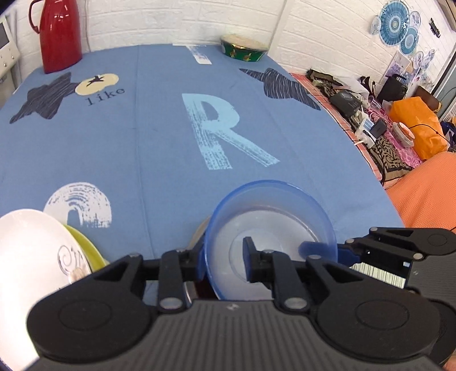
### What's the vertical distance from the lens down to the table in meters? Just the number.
0.219

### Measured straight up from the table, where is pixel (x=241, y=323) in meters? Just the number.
0.160

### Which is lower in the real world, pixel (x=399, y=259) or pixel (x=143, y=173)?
pixel (x=143, y=173)

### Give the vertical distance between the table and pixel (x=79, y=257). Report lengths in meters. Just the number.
0.036

